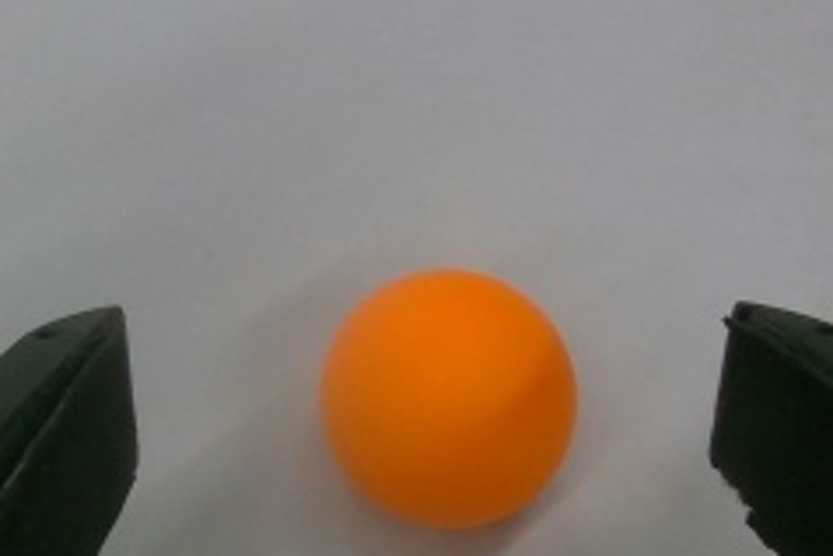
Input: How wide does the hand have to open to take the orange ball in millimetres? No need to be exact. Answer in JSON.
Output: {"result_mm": 37}
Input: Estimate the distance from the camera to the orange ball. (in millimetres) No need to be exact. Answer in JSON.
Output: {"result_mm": 106}
